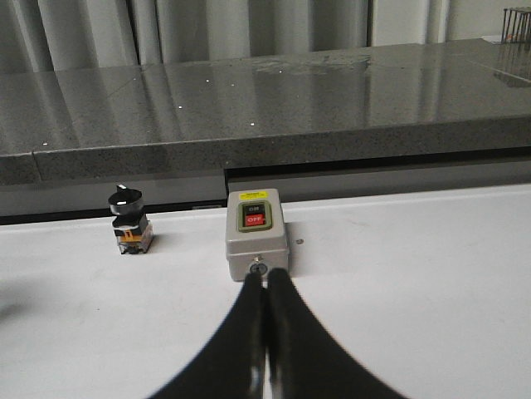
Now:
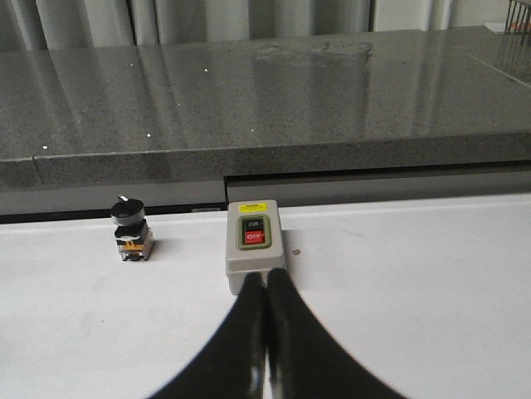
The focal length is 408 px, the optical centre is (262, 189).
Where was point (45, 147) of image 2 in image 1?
[45, 144]
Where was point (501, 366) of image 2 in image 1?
[520, 341]
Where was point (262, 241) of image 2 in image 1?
[263, 223]
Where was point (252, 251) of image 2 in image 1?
[253, 233]
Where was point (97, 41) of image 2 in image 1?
[102, 63]
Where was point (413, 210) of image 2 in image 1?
[419, 201]
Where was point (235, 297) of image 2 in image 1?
[235, 285]
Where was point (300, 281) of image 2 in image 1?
[304, 267]
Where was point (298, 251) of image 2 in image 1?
[301, 240]
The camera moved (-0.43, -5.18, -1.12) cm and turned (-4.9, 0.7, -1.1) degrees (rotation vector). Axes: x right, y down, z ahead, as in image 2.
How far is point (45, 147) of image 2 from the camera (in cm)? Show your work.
Match in image 1: (45, 144)
Lens distortion: small
Corrected for the turn = (45, 144) rotated by (4.9, -0.7, 1.1) degrees = (37, 104)
Disparity in y = 104 − 147 = -43 px
Pixels from centre = 104 − 189 = -85 px
Depth = (focal length × move down − pixels from centre × move ahead) / disparity = (408 × (-5.18) − (-85) × (-1.12)) / (-43) = (-2113.44 − 95.2) / (-43) = -2208.64 / (-43) = 51.4 cm
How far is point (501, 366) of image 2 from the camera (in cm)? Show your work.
Match in image 1: (520, 341)
Lens distortion: small
Corrected for the turn = (520, 341) rotated by (4.9, -0.7, 1.1) degrees = (504, 306)
Disparity in y = 306 − 366 = -60 px
Pixels from centre = 306 − 189 = 117 px
Depth = (focal length × move down − pixels from centre × move ahead) / disparity = (408 × (-5.18) − 117 × (-1.12)) / (-60) = (-2113.44 − (-131.04)) / (-60) = -1982.4 / (-60) = 33.0 cm
